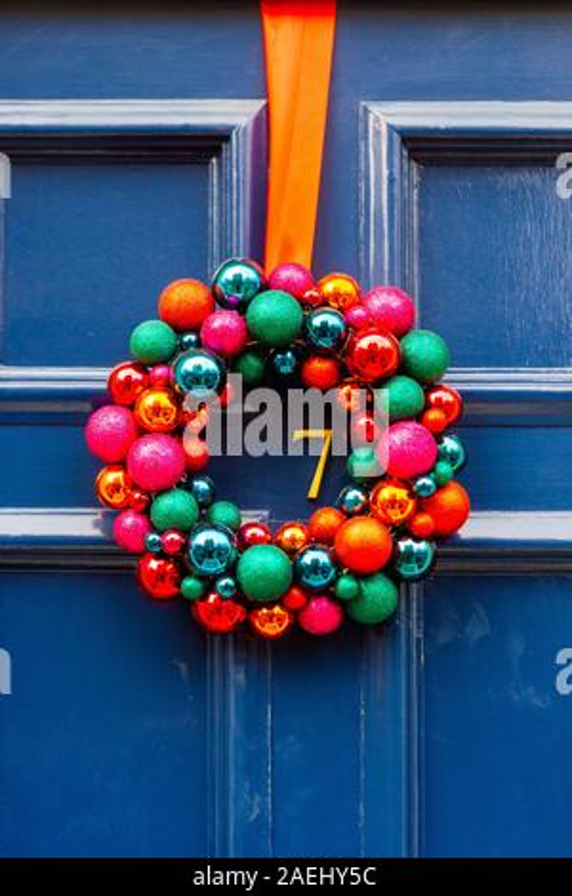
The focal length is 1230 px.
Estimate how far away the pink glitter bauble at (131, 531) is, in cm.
113.8
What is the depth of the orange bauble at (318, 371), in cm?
116.4
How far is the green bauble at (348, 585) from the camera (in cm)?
113.1
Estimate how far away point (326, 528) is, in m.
1.15
